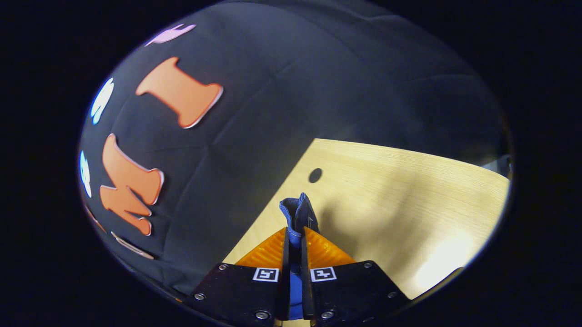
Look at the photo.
<question>Estimate how far from the lens the spot at 241,189 is.</question>
<answer>Maybe 45.5 cm.</answer>
<question>I'd like the distance from the camera to the spot at 316,139.</question>
<answer>It's 52.5 cm away.</answer>
<question>how far between the spot at 302,94 and the spot at 249,243</question>
<answer>Looks like 61.1 cm.</answer>
<question>Let me know how far beyond the spot at 358,70 the spot at 249,243 sits along the viewing direction.</question>
<answer>Around 15.5 cm, I think.</answer>
<question>How far is the spot at 241,189 away from the spot at 236,229?</question>
<answer>Around 21.1 cm.</answer>
